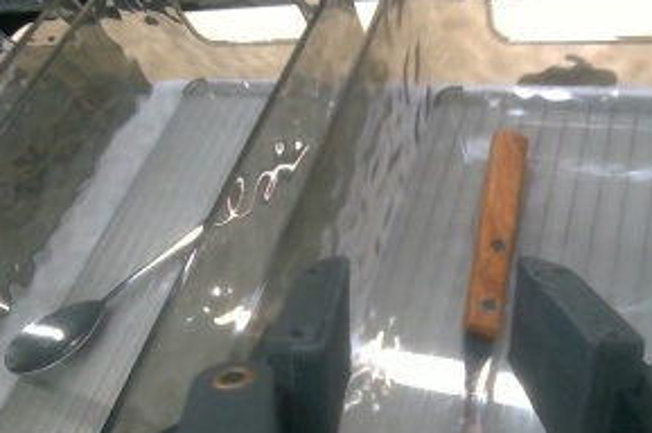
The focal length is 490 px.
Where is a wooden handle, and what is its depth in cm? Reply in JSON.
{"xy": [508, 143], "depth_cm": 23.2}
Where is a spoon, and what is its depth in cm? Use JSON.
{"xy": [50, 339], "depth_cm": 25.0}
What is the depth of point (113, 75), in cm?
29.2
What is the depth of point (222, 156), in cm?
29.6
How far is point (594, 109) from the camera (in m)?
0.24
